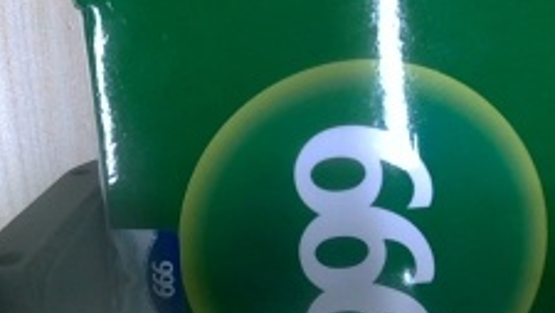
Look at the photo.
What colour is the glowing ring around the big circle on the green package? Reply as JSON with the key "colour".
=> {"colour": "yellow-green"}
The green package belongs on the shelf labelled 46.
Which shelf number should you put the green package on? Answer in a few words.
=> Shelf 46.
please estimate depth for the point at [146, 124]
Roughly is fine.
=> ~8 centimeters.
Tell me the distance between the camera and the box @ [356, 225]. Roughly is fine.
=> ~8 centimeters.
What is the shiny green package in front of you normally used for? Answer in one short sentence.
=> It is used to hold and protect a product.
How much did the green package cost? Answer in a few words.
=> Can't tell from the photo.
